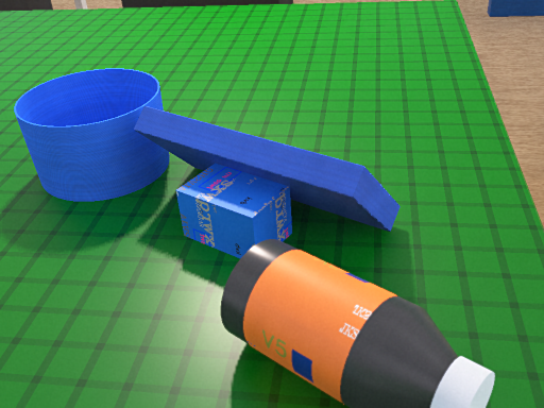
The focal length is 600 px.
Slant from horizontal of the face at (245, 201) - 0 degrees
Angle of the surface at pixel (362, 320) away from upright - 71 degrees
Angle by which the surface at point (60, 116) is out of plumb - 2 degrees
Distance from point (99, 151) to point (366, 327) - 24.2 cm
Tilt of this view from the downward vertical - 56 degrees
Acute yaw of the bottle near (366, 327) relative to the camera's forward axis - 47 degrees
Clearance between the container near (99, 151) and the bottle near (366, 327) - 16.3 cm
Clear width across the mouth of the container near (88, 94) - 10.1 cm
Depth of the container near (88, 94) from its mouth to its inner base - 5.6 cm
